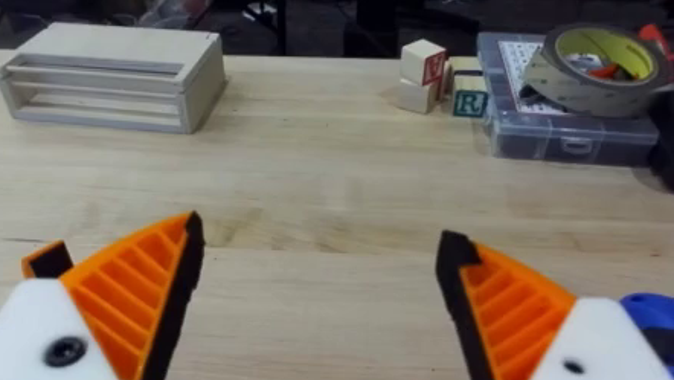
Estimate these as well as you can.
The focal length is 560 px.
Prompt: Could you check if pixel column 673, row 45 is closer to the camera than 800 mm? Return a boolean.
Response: True

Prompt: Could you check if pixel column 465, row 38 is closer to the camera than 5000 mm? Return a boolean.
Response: True

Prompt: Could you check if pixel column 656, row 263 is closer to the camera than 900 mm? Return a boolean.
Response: True

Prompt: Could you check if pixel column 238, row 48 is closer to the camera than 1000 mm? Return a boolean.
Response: False

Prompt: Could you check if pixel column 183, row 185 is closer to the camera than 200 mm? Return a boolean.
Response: False

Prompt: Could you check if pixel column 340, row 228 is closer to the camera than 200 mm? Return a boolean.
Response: False

